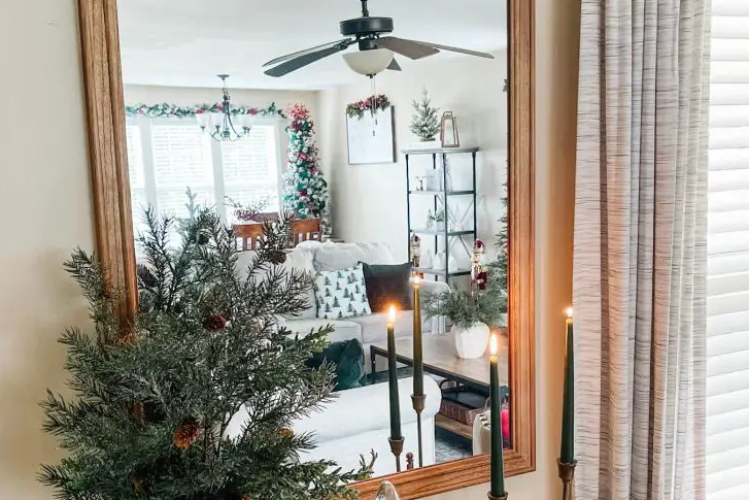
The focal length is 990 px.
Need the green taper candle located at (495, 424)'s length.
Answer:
0.7ft
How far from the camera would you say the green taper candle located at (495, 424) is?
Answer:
4.5ft
